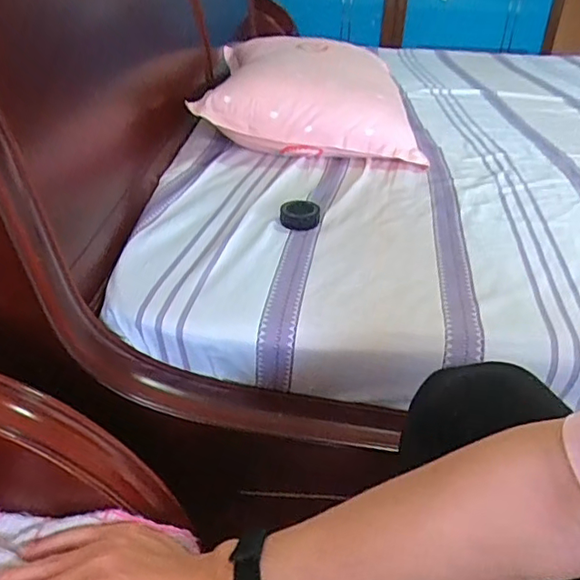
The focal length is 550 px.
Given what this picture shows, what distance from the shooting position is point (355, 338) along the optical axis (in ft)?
2.00

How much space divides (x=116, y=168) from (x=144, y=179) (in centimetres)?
6.7

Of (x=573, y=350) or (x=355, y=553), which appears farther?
(x=573, y=350)

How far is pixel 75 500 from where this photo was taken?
0.42 meters

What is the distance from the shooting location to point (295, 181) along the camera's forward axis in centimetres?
93.5

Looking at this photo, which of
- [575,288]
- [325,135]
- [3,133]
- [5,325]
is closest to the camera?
[3,133]

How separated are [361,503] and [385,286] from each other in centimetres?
36.5

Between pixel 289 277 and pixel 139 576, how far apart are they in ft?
1.33

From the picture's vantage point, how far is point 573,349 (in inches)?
23.57

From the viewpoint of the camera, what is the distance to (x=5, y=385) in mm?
406

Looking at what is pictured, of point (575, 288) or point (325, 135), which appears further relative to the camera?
point (325, 135)

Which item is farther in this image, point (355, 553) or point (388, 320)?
point (388, 320)

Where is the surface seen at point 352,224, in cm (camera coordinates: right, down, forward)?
(9.1, -9.7, 80.7)

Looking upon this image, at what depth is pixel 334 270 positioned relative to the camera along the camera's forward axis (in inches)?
27.88

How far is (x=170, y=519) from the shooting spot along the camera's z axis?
1.466ft

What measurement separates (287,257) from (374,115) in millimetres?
427

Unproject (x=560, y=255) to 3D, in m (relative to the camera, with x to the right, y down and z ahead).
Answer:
(0.377, -0.048, 0.767)

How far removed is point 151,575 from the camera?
368 mm

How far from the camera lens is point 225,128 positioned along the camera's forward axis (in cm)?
100.0

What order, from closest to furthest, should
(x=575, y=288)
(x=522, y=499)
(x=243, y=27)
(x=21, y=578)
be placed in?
(x=522, y=499) → (x=21, y=578) → (x=575, y=288) → (x=243, y=27)

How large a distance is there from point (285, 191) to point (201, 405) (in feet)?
1.32

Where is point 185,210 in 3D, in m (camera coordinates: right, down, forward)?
(-0.164, -0.125, 0.866)

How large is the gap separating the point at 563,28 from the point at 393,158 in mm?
1566
